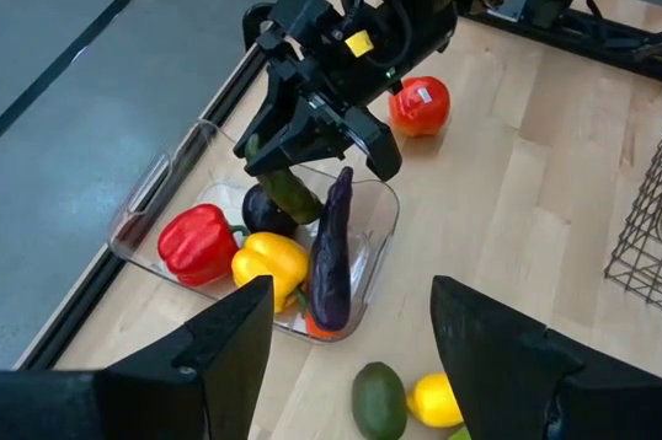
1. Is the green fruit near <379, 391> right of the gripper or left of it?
Right.
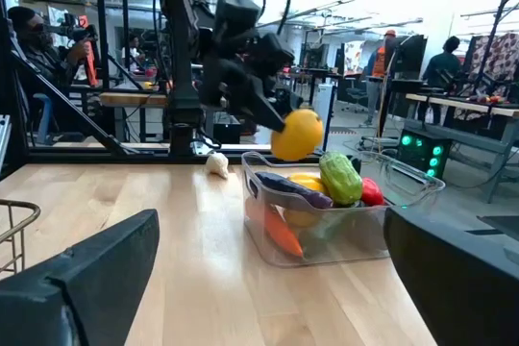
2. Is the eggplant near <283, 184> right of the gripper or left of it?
Right.
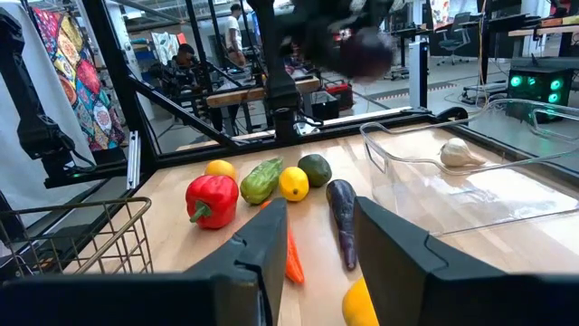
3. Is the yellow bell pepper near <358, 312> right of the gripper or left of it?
Right.
